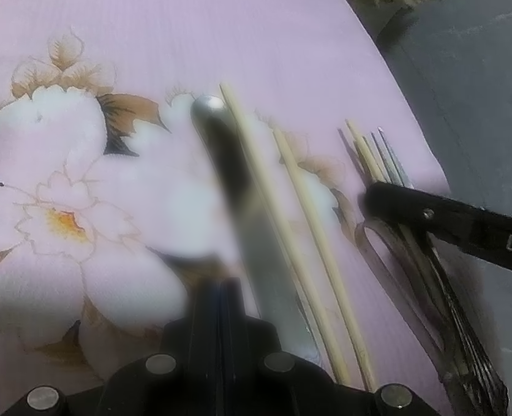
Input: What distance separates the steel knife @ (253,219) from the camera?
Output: 6 inches, roughly.
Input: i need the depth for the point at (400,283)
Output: About 7 inches.
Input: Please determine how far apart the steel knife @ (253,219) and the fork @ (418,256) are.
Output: 4 inches or so.
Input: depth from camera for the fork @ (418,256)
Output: The camera is 8 inches from the fork @ (418,256).
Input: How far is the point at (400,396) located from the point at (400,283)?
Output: approx 5 inches
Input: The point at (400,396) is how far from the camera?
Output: About 3 inches.
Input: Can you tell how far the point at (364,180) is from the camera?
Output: Maybe 8 inches.
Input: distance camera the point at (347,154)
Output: Maybe 8 inches.
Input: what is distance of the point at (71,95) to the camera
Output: Looks like 5 inches.
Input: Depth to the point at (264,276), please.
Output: I'd say 6 inches.
